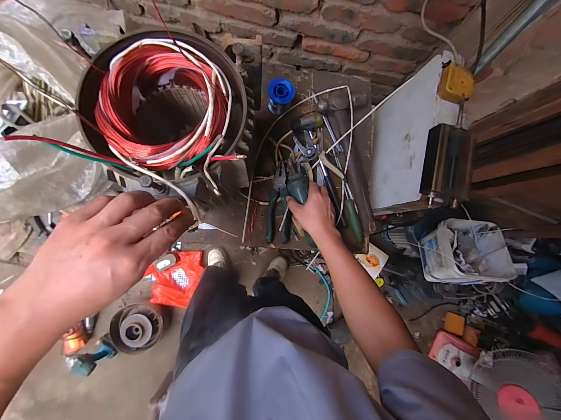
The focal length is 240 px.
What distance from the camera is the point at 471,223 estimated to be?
89.9cm

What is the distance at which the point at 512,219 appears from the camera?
102.8 cm

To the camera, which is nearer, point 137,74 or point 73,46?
point 73,46

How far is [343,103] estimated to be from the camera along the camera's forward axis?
577 millimetres

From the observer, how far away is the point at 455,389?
0.29 m

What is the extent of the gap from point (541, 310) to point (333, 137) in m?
1.42

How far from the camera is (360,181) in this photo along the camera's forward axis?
0.57 metres

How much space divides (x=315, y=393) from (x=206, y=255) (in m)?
1.17

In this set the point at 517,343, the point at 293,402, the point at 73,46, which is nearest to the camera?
the point at 293,402

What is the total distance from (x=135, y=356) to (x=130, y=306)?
272 mm

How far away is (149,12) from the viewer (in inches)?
28.54

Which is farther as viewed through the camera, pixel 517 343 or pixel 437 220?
pixel 517 343

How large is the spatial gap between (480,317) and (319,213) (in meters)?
1.42

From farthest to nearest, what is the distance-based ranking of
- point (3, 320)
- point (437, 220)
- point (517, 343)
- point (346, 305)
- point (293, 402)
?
1. point (517, 343)
2. point (437, 220)
3. point (346, 305)
4. point (293, 402)
5. point (3, 320)

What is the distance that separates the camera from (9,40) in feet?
1.19

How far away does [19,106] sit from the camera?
0.42 metres

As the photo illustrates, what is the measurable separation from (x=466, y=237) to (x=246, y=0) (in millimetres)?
1078

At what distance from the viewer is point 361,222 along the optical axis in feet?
1.85

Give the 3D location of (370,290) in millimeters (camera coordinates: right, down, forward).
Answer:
(155, 140, 410)

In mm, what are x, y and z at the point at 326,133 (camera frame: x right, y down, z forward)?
(118, -197, 613)

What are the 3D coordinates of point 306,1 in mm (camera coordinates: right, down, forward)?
(70, -561, 639)

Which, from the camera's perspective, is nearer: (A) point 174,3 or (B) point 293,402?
(B) point 293,402

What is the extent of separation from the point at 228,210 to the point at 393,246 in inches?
40.53
